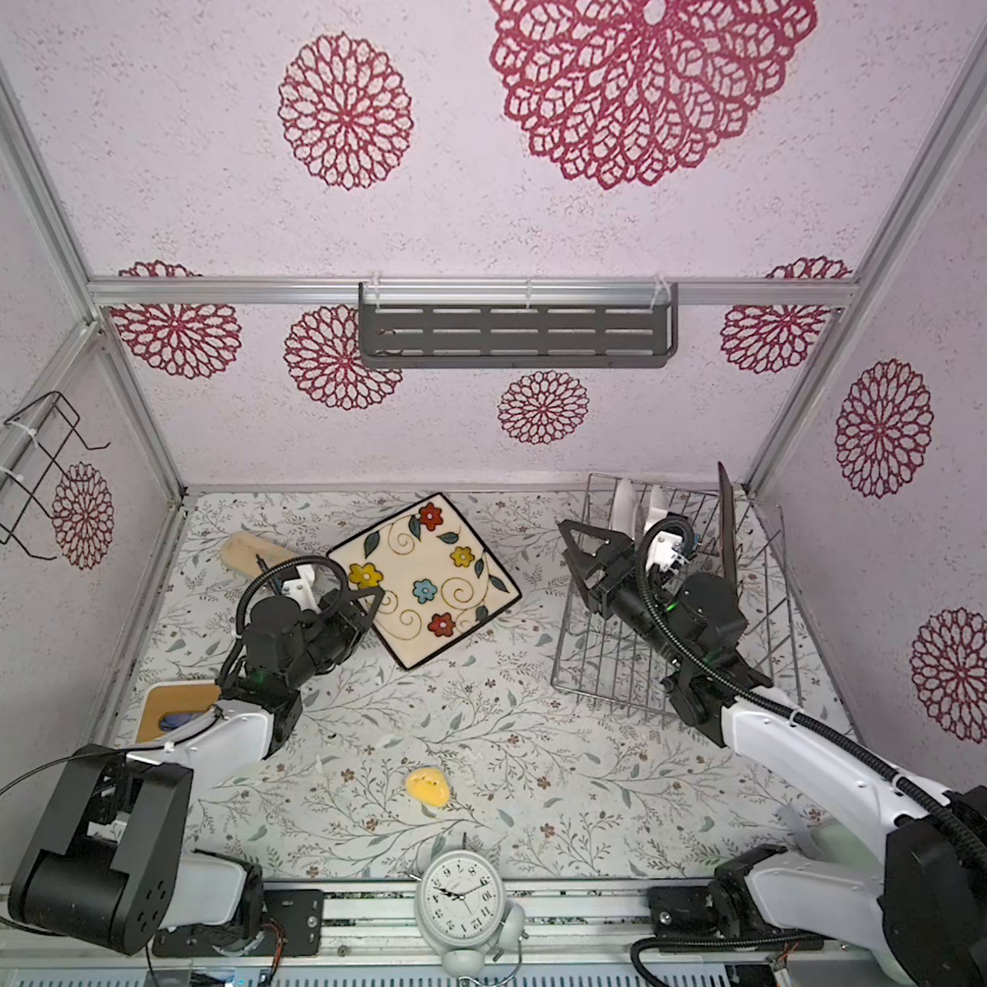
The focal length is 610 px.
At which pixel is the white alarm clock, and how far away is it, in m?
(461, 904), 0.734 m
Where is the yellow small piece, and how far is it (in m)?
(428, 784), 0.843 m
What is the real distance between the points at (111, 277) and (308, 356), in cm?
31.0
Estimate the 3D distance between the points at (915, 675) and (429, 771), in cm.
71.3
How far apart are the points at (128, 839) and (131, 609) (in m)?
0.76
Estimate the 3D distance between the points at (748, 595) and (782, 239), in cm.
56.6
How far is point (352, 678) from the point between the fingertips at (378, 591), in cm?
19.1
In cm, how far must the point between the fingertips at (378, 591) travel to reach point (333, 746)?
24.5
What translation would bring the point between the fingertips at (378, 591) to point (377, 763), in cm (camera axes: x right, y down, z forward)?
-0.5, 25.2, 2.4
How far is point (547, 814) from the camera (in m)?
0.85
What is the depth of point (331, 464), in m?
1.23
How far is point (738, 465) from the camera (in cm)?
123.7
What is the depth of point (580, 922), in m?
0.77
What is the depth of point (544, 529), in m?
1.18
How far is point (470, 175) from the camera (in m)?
0.83
